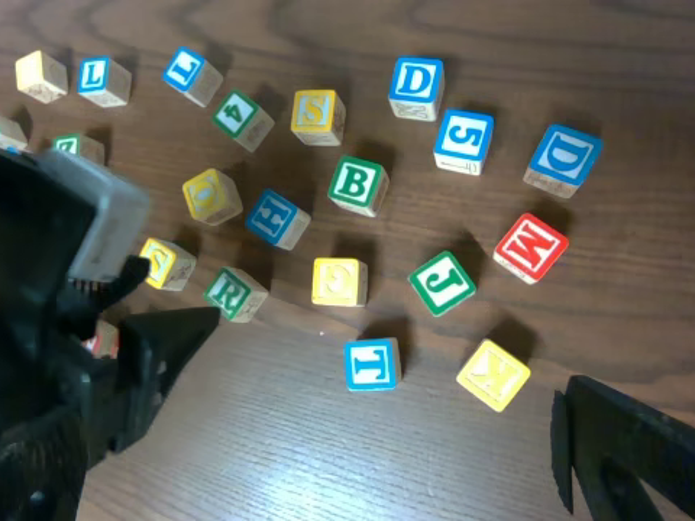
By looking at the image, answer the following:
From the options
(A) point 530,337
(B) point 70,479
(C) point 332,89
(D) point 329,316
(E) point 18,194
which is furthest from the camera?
(C) point 332,89

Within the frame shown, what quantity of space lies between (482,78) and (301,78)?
0.133 meters

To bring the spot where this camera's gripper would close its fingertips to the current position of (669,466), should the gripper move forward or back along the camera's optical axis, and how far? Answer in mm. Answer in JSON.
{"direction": "back", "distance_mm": 25}

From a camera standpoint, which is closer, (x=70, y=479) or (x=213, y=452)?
(x=70, y=479)

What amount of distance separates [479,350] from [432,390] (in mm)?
50

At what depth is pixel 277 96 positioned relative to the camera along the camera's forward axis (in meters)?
0.366

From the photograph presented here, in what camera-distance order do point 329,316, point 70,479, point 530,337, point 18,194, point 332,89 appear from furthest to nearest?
point 332,89 > point 329,316 > point 530,337 > point 18,194 > point 70,479

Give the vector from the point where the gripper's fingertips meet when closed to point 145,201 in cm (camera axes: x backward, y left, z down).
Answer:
(-9.3, 7.5, -5.9)

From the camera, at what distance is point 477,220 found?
318 mm

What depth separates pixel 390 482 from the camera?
1.018 ft

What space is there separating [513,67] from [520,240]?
12.7cm

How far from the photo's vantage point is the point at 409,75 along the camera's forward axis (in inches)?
12.20

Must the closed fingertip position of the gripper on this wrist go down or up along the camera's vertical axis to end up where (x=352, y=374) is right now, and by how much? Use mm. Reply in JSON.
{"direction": "down", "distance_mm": 37}

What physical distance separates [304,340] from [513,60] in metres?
0.240

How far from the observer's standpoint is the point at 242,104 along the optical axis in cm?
33.9

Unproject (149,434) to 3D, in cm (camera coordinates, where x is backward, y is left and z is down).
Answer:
(-35.8, 15.6, 13.8)

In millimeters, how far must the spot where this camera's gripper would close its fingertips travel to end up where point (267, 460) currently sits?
266

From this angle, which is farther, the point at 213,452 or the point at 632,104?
the point at 213,452

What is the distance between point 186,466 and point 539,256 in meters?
0.290

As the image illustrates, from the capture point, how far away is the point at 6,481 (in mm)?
68

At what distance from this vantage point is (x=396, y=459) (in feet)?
1.021

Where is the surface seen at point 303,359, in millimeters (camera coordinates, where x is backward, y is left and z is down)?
(-335, 32, 71)

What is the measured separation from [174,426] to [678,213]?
368 mm

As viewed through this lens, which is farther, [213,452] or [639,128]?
[213,452]

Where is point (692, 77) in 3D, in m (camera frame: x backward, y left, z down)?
(-0.298, -0.206, -0.110)

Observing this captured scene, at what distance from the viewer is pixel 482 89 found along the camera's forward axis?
0.328 metres

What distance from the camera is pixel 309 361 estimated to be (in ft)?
1.095
